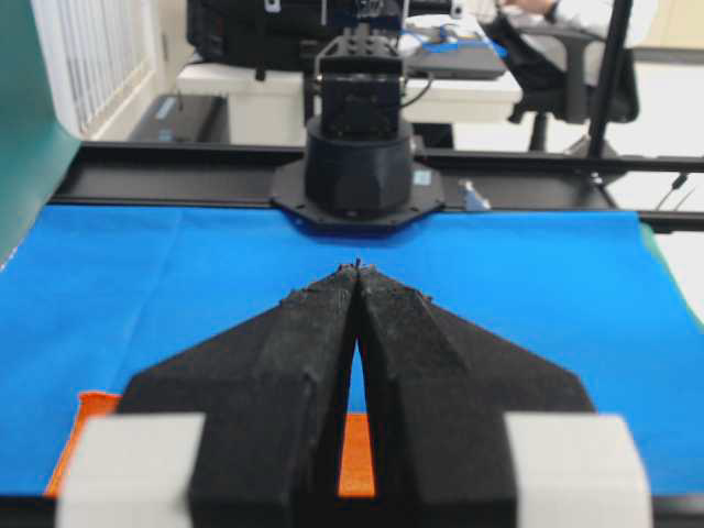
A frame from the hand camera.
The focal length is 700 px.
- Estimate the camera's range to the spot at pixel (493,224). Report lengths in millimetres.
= 793
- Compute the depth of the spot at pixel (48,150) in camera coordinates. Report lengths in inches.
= 33
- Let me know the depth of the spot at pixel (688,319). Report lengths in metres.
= 0.64
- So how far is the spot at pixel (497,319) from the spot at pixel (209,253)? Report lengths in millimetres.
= 306
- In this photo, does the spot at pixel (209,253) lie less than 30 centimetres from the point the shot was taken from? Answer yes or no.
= no
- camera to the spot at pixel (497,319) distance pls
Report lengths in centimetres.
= 64
